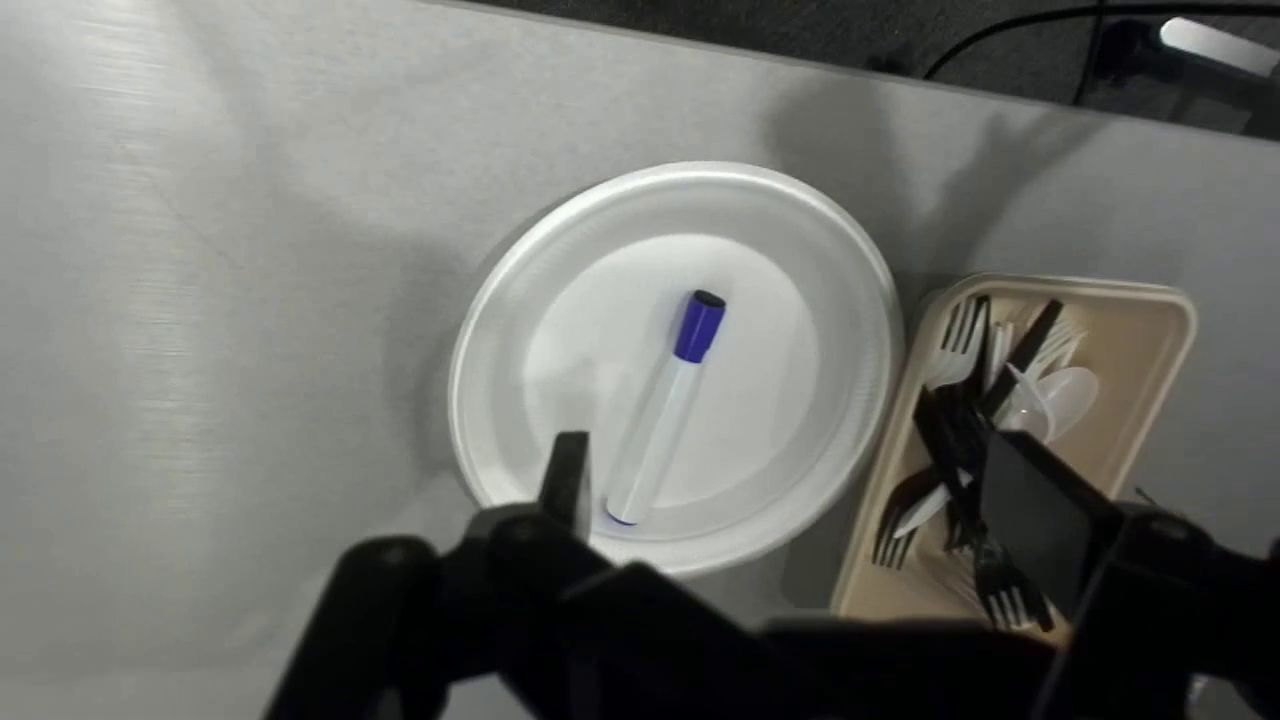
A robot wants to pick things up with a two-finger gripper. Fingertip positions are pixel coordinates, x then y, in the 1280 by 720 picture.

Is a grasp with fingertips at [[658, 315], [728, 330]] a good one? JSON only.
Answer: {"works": true}

